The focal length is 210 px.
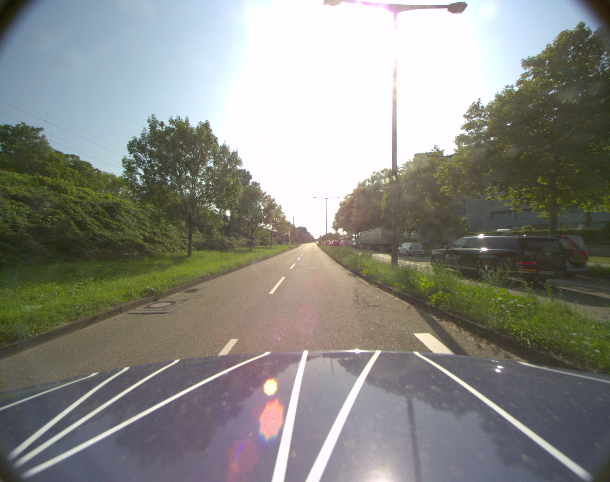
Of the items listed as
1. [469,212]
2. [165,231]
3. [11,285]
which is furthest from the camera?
[469,212]

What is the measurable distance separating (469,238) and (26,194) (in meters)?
47.5

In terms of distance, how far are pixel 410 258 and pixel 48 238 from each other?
78.6ft

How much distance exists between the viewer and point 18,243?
8.85 m

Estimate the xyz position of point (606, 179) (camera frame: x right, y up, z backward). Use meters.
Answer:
(16.96, 3.58, -12.10)

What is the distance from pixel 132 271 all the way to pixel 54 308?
5.30 metres

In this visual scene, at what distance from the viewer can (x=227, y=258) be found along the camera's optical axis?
54.4 feet

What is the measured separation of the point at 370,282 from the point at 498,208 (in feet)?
221

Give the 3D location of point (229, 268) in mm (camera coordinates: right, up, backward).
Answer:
(-4283, -1418, -12019)

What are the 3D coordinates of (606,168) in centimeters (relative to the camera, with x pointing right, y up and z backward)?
(1772, 440, -1262)

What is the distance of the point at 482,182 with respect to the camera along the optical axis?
47.3ft

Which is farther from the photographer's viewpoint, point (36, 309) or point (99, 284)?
point (99, 284)

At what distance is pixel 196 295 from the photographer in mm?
7110

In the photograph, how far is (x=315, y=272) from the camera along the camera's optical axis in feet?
37.1

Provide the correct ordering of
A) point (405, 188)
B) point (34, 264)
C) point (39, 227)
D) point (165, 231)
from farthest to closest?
point (405, 188)
point (165, 231)
point (39, 227)
point (34, 264)

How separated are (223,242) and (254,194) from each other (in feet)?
25.2

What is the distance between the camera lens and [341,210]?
74.1 metres

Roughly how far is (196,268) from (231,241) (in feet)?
65.9

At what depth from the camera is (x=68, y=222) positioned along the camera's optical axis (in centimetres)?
1190

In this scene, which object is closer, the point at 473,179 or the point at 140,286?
the point at 140,286

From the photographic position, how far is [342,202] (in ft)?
240

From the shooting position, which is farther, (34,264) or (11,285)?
(34,264)

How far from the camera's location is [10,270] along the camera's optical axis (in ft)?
24.6
